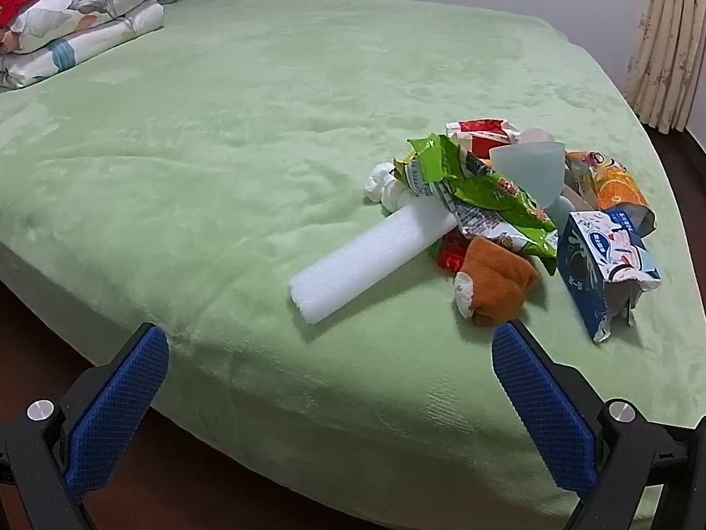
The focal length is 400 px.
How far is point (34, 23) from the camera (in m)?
0.82
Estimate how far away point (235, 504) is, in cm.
54.1
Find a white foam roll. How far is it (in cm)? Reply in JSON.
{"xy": [341, 276], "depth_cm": 24.6}
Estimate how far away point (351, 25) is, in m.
1.05
